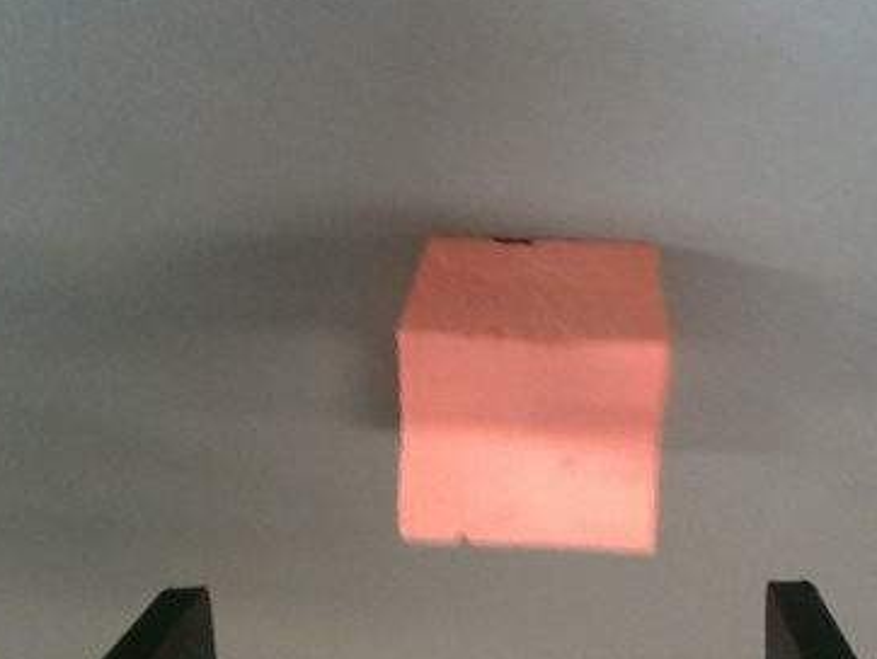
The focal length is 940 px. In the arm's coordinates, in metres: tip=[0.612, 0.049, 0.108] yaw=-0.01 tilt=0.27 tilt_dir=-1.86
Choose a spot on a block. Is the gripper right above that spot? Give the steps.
Block: at (529, 393)
Spot straight below the gripper: (526, 405)
Gap right in the image ≈ 0.001 m
Gap up in the image ≈ 0.003 m
Image right, in the arm's axes = (cos(yaw), sin(yaw)) = (cos(-0.01), sin(-0.01)) = (1.000, -0.010)
Image up, in the arm's axes = (-sin(yaw), cos(yaw)) = (0.010, 1.000)
Move = gap right * image right + gap up * image up = 0.001 * (1.000, -0.010) + 0.003 * (0.010, 1.000) = (0.001, 0.003) m
New position = tip + move = (0.612, 0.049) + (0.001, 0.003) = (0.613, 0.052) m
Length of the move = sqrt(0.001^2 + 0.003^2) = 0.003 m
Lined up (within 0.02 m)? 0.003 < 0.02, so yes
